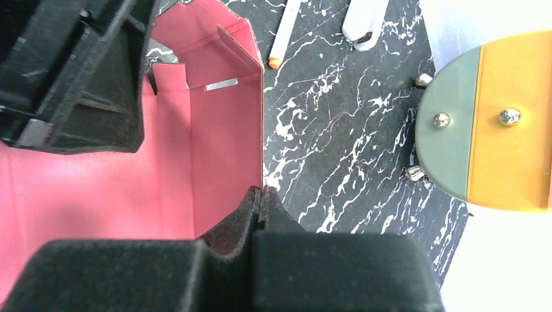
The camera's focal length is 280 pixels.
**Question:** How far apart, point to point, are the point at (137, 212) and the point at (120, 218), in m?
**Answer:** 0.011

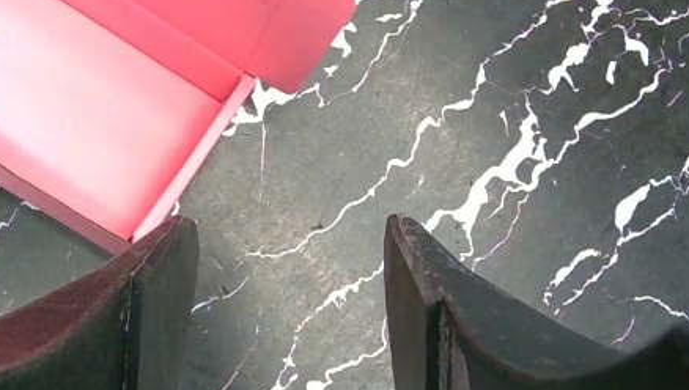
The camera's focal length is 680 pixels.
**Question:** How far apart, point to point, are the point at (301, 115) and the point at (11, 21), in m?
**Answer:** 0.118

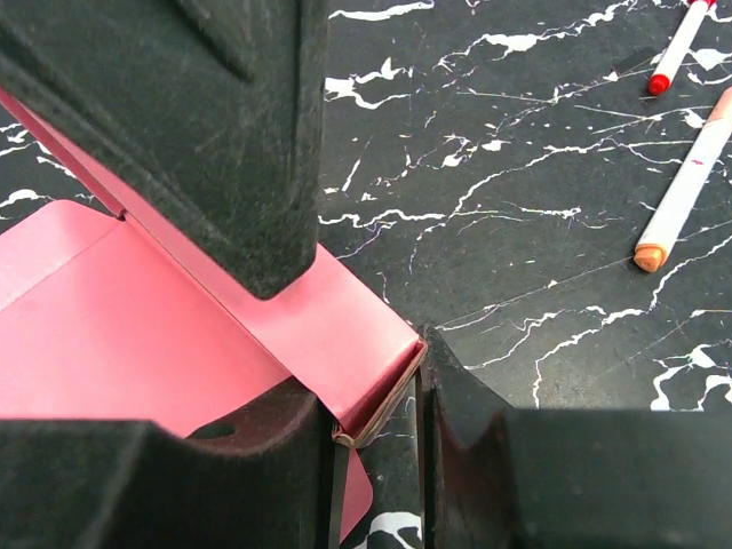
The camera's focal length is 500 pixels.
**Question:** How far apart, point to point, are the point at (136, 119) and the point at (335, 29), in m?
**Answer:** 0.204

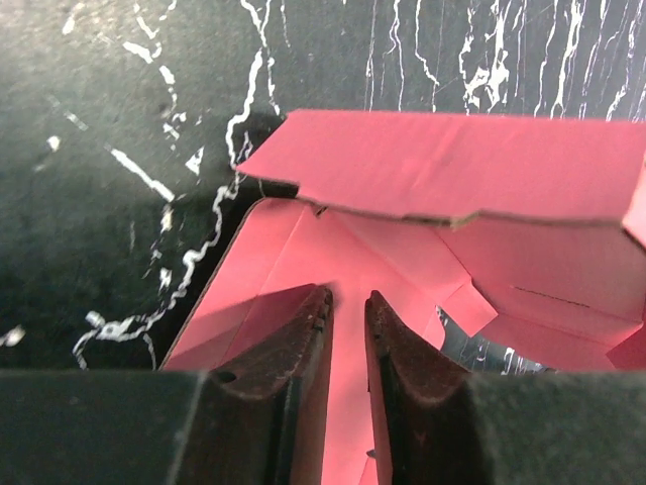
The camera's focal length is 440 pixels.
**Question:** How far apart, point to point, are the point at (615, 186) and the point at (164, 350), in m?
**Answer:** 0.106

